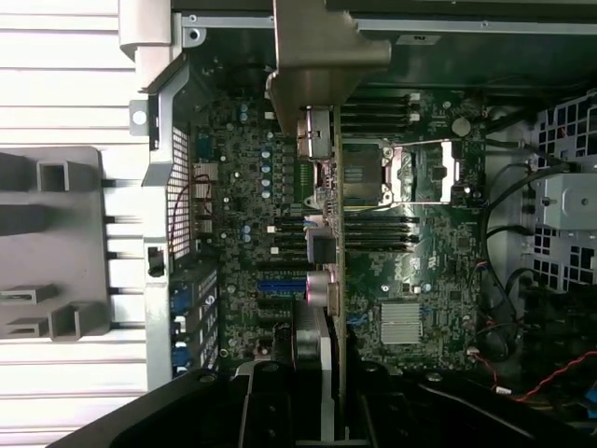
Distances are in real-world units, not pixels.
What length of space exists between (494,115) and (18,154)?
20.53 inches

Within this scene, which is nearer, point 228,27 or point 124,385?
point 228,27

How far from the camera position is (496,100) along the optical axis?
0.40m

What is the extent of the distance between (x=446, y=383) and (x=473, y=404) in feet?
0.04

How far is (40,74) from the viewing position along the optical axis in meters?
0.39

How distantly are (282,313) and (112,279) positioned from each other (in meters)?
0.19

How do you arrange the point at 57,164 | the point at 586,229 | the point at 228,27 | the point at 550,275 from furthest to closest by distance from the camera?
the point at 550,275 → the point at 57,164 → the point at 586,229 → the point at 228,27

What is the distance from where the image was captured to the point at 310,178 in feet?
1.27

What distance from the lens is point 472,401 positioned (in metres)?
0.09

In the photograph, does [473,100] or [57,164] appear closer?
[57,164]

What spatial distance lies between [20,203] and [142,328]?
18.8 cm

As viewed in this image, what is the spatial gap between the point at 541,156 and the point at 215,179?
34.2 centimetres

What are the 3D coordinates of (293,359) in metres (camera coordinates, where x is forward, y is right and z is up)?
(0.119, -0.001, -0.043)

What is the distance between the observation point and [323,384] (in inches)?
4.34

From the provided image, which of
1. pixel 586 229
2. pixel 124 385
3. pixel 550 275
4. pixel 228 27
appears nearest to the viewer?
pixel 228 27

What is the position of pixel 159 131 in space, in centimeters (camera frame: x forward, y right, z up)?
(24.9, -9.4, 6.6)

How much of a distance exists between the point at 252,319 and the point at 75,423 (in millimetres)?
241

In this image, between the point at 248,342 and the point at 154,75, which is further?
the point at 248,342

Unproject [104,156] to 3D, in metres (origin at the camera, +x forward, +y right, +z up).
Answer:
(0.398, -0.211, 0.079)

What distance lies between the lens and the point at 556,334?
0.33 metres

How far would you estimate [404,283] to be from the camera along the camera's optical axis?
0.40m

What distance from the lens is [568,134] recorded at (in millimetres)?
357

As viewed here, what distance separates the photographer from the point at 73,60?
0.39 meters
